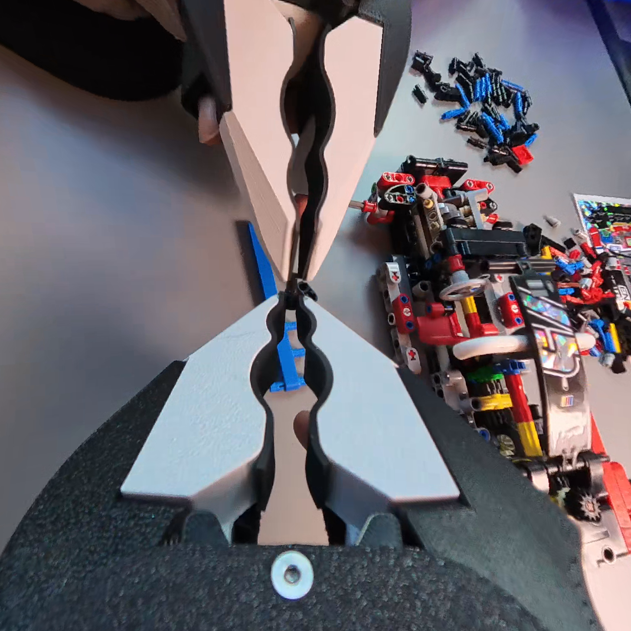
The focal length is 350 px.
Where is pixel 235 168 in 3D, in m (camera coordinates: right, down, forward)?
(-0.032, -0.056, 0.137)

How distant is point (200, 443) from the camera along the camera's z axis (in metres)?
0.070

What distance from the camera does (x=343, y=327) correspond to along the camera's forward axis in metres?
0.112

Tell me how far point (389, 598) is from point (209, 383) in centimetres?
5.9

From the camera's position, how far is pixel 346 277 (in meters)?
0.227

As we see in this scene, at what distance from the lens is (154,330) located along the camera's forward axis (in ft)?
0.586

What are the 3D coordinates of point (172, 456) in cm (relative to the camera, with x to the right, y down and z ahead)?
(-2.9, 2.9, 6.7)

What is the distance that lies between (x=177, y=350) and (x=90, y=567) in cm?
13.6

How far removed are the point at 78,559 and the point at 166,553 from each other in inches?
0.60

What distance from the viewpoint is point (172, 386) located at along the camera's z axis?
0.085 meters

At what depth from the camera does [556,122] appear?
0.362 meters

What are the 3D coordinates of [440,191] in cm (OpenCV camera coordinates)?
(8.2, -8.0, 24.1)

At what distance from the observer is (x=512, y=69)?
371 mm

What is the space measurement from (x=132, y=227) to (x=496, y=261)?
0.194m

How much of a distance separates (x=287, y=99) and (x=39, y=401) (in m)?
0.182

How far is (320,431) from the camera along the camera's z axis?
7.5 centimetres

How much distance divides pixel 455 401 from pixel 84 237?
0.728 feet

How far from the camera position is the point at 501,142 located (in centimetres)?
31.6
